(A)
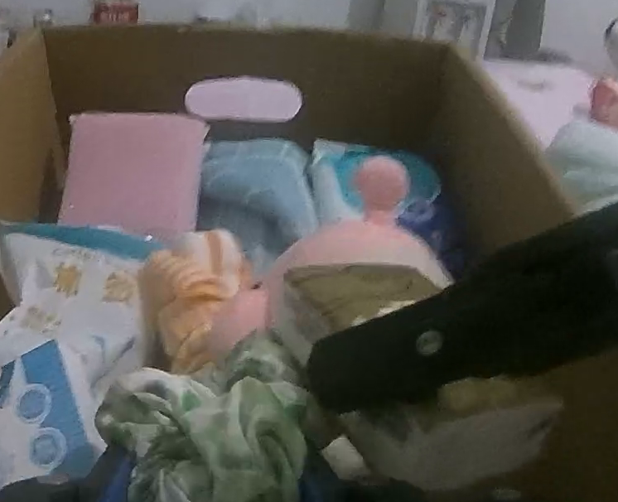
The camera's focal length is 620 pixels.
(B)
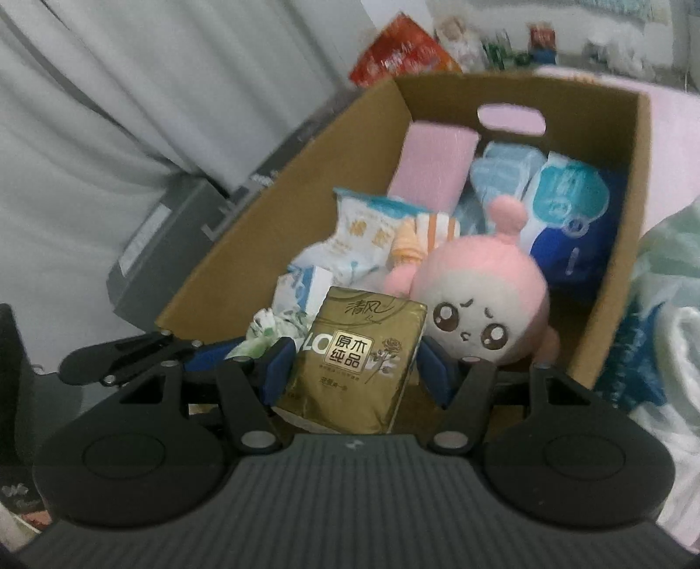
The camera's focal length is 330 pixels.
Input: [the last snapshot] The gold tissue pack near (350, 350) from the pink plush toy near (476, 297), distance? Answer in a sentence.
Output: Between the gold tissue pack near (350, 350) and the pink plush toy near (476, 297), the distance is 4 inches.
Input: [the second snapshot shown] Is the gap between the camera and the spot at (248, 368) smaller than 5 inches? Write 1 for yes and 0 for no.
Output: 1
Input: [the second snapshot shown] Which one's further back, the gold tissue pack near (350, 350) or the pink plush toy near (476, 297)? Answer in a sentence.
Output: Ranking the gold tissue pack near (350, 350) and the pink plush toy near (476, 297) by depth, the farther comes out as the pink plush toy.
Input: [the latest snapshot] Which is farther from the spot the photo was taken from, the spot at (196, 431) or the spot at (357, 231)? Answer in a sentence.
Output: Depth comparison of the spot at (196, 431) and the spot at (357, 231): the farther is the spot at (357, 231).
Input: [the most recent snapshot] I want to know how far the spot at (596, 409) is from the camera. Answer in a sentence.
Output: Seen from the camera, the spot at (596, 409) lies at a depth of 2 inches.
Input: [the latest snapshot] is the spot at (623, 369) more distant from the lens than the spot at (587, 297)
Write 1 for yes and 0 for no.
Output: 0
